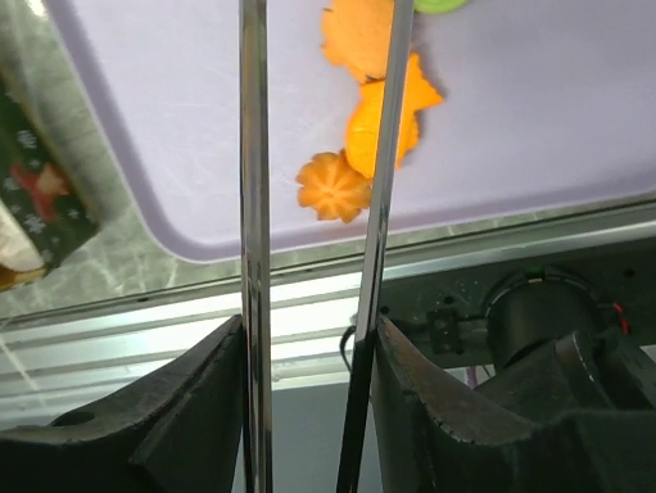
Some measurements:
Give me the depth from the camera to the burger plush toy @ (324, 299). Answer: Not visible
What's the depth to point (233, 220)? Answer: 31.4 centimetres
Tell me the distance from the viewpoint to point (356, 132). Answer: 25.9 centimetres
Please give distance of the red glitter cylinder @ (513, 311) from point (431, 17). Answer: Not in frame
